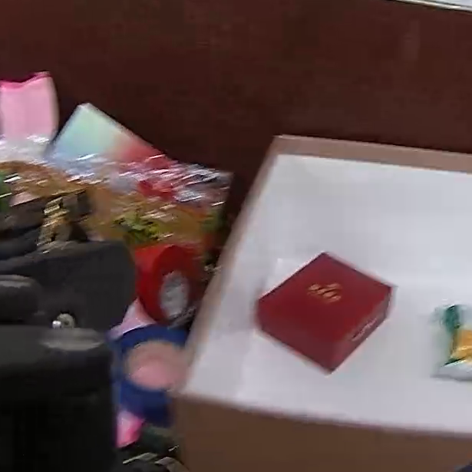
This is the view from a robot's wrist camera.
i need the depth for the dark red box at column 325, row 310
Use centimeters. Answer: 40.4 centimeters.
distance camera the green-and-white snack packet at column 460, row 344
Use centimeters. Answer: 38.9 centimeters.
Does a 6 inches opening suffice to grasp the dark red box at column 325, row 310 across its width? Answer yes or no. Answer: Yes.
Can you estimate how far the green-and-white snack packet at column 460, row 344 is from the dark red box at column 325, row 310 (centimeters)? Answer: 10.0 centimeters.
